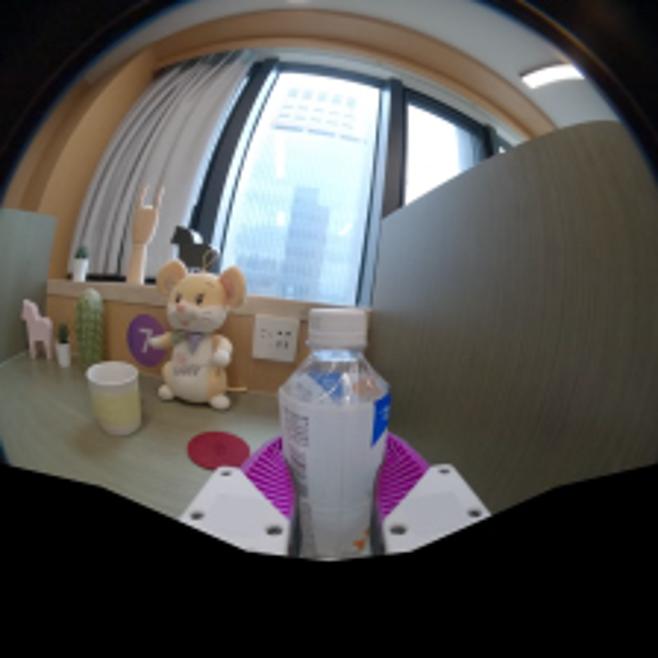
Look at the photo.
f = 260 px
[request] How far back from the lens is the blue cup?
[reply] This image doesn't seem to have a blue cup in it.
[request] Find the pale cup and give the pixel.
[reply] 116,395
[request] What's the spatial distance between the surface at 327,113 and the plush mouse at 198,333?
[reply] ~54.3 inches
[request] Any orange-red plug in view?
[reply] no
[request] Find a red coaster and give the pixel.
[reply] 218,450
